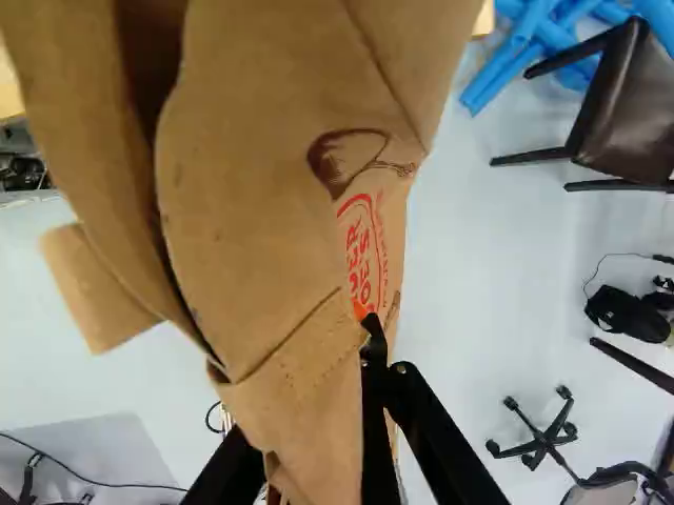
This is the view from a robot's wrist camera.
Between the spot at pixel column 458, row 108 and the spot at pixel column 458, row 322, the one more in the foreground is the spot at pixel column 458, row 108.
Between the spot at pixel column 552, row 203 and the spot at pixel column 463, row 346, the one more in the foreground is the spot at pixel column 552, row 203.
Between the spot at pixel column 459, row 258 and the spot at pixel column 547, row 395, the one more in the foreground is the spot at pixel column 459, row 258.
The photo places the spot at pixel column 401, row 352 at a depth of 1.39 meters.
